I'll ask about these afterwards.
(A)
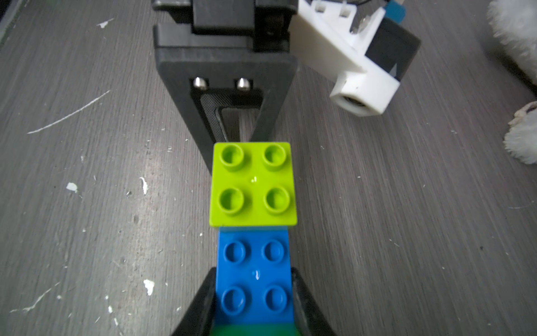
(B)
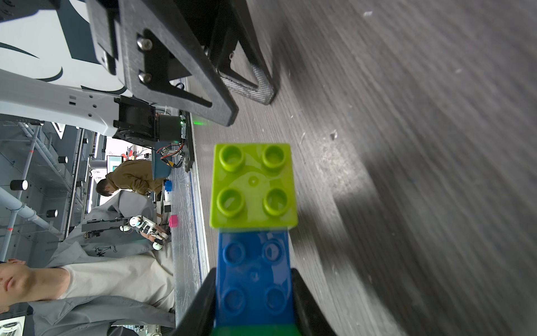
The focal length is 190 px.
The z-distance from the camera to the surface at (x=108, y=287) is seventy-eight centimetres.
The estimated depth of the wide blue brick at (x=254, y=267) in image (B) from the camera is seven centimetres.
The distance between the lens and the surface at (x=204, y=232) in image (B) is thirty-six centimetres.
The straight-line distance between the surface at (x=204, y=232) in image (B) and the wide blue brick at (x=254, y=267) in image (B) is thirty-two centimetres.
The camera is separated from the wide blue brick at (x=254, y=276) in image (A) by eight centimetres.
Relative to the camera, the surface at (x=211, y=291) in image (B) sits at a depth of eight centimetres.
